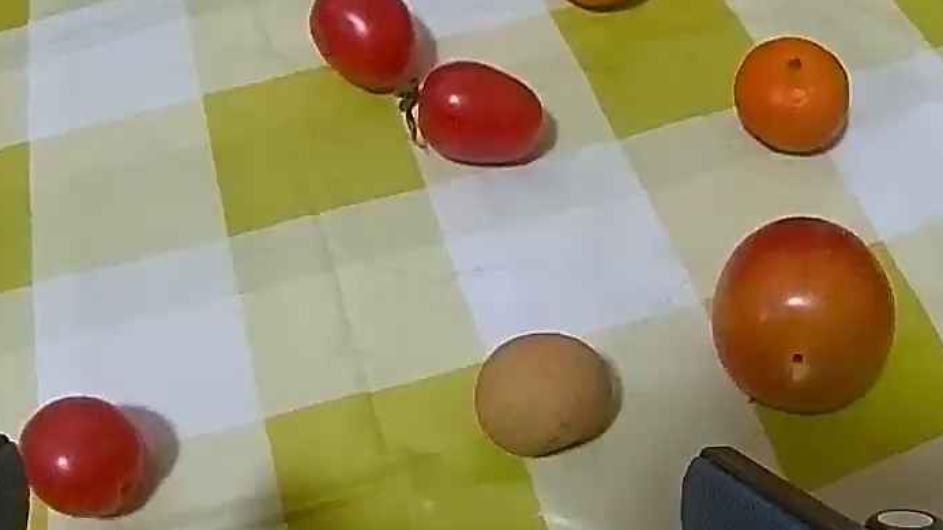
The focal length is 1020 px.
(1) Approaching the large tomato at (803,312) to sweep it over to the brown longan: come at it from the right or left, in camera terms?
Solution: right
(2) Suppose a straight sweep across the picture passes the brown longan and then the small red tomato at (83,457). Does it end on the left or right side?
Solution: left
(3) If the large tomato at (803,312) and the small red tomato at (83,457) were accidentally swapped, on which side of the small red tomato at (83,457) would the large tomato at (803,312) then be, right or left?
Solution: left
